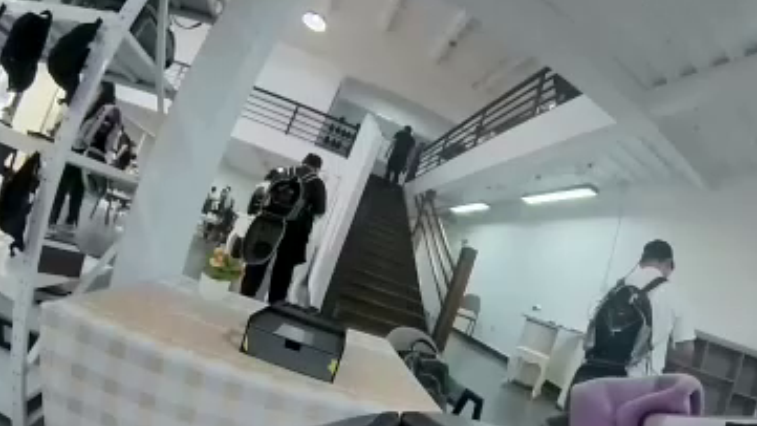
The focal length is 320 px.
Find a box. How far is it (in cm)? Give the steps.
Position in the image: (296, 341)
Edge pixels: (248, 322), (343, 355)
Apparent size = √((343 - 248)² + (355 - 322)²) = 101 px
Physical size ≈ 20.2 cm
Distance = focal length × physical size / apparent size = 320 × 20.2 / 101 = 64.0 cm
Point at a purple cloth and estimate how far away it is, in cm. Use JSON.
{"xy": [638, 403], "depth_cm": 19.9}
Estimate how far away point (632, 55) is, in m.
1.604
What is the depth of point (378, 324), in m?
3.560
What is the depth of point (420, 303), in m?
4.142
